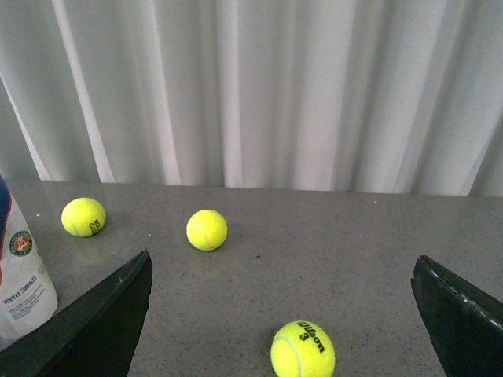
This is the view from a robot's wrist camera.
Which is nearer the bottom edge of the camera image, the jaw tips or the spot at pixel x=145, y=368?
the spot at pixel x=145, y=368
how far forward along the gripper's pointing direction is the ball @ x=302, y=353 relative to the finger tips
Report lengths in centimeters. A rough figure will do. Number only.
11
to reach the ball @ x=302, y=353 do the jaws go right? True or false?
true
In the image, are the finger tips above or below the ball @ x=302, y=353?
above
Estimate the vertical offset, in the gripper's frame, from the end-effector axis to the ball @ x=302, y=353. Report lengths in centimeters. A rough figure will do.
down 22
